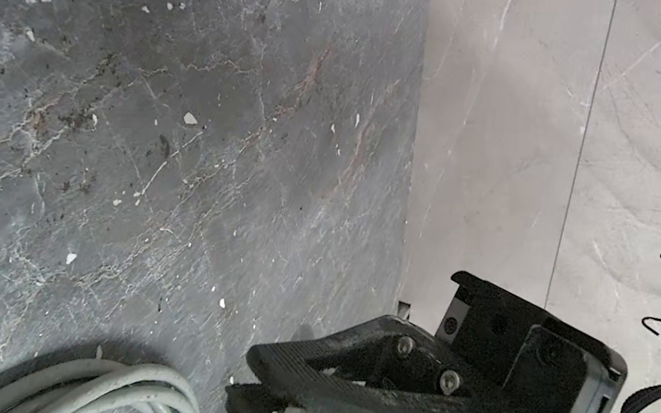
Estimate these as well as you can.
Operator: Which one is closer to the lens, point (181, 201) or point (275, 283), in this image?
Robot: point (181, 201)
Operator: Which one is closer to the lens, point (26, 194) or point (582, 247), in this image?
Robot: point (26, 194)
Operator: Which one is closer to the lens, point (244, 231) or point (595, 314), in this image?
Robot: point (244, 231)
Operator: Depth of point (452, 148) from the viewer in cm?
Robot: 64.1 cm
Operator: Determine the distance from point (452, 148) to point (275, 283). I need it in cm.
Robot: 37.5 cm
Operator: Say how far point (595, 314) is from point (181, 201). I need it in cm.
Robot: 57.9 cm
